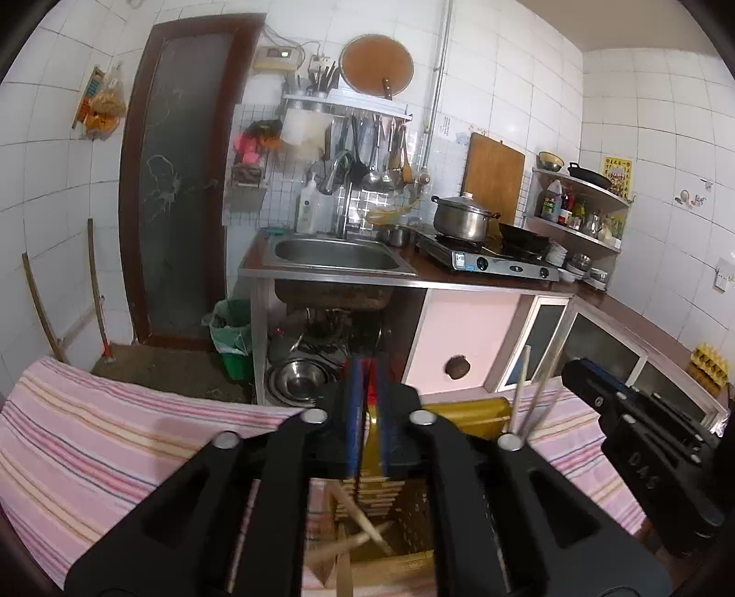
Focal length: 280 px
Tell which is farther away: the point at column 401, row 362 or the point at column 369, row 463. The point at column 401, row 362
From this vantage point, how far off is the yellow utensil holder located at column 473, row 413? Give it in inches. Around 7 in
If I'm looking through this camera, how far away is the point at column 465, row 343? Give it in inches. Around 47 in
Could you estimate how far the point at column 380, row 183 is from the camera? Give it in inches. Around 48 in
